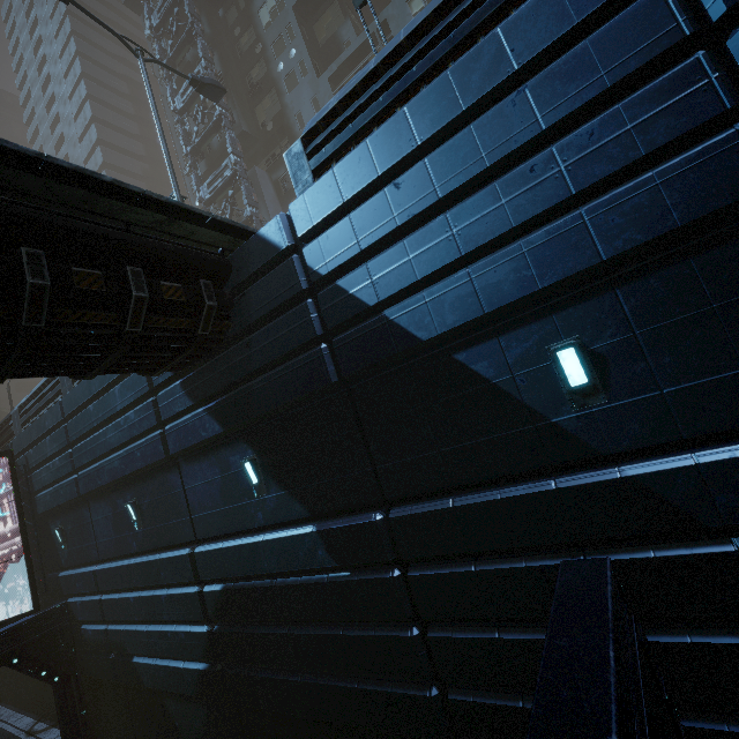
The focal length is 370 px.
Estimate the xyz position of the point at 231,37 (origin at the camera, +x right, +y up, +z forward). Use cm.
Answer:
(-1067, 2568, 2858)

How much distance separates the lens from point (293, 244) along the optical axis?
7.17m

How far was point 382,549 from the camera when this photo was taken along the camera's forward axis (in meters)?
6.29

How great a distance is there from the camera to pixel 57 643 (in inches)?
514

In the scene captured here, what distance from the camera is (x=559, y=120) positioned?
465 cm

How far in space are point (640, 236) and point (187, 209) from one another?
6880mm

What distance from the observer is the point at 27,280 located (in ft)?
16.4

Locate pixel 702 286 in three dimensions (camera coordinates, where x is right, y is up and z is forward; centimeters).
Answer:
(374, 93, 415)

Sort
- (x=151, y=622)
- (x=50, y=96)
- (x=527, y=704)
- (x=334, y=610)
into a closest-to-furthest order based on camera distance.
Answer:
(x=527, y=704)
(x=334, y=610)
(x=151, y=622)
(x=50, y=96)

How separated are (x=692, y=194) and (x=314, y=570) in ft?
27.1

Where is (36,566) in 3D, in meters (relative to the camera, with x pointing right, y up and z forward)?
(-14.32, -8.46, 15.88)

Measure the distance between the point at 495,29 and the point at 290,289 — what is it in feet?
16.3

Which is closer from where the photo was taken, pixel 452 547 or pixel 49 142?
pixel 452 547

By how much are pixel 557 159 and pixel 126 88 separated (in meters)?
61.9

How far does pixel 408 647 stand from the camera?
20.0ft

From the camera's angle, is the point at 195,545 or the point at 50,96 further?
the point at 50,96

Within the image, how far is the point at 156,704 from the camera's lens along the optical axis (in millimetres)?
10953

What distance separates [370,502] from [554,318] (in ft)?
14.1

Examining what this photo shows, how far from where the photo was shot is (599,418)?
472 centimetres

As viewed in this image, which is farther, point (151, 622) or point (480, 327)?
point (151, 622)

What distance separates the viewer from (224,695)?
888 centimetres

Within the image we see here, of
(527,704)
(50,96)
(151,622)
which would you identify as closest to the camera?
(527,704)

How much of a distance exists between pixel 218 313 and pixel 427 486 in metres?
5.51
